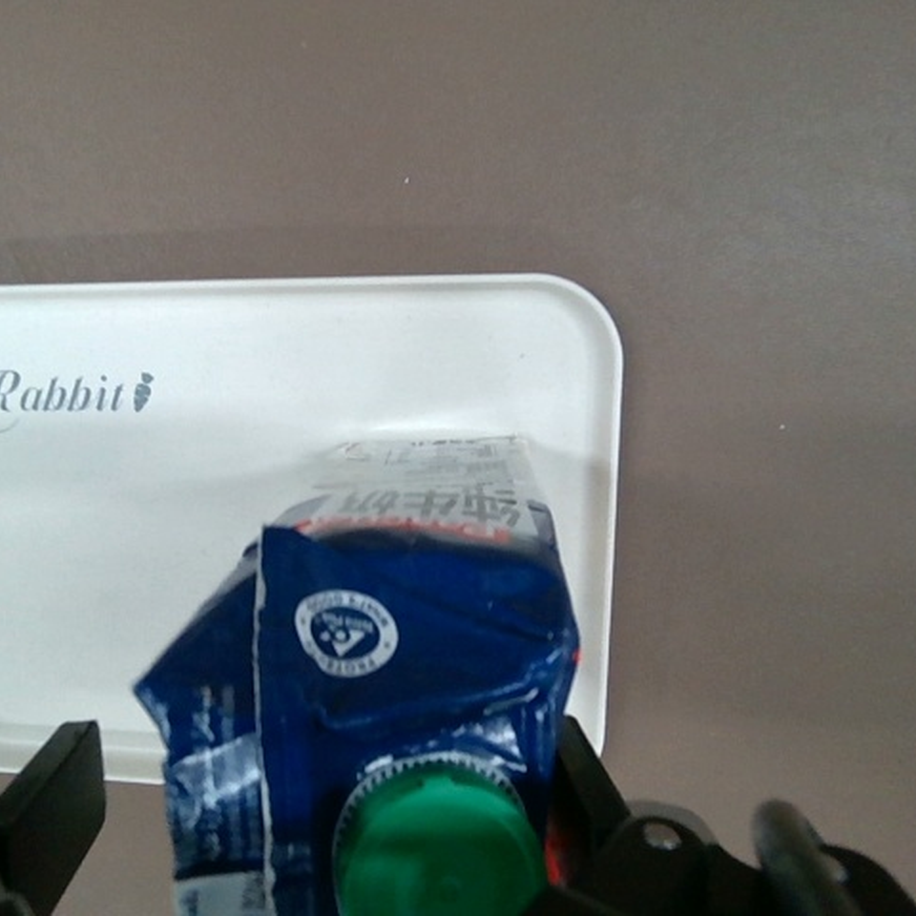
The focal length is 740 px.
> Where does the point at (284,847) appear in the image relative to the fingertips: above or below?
Below.
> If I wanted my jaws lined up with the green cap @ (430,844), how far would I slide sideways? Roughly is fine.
2 cm to the right.
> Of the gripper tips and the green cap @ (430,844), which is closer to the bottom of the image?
The green cap @ (430,844).
